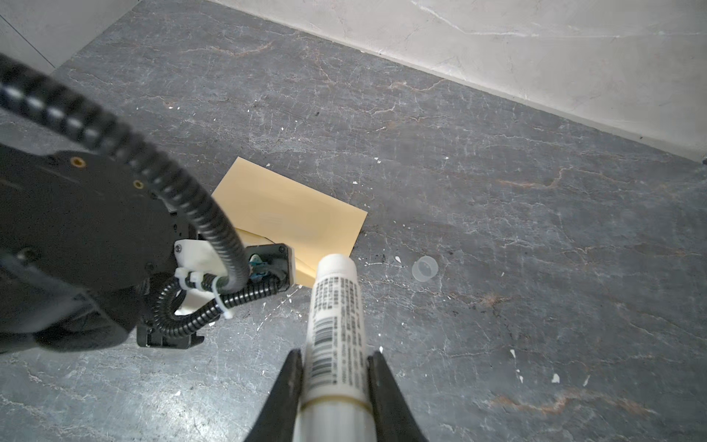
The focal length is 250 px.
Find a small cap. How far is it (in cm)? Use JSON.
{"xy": [425, 267], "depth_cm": 32.2}
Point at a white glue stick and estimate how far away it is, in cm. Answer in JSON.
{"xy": [335, 416], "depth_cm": 6.2}
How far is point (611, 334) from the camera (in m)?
0.293
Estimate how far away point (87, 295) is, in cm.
9.2
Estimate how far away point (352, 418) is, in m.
0.062
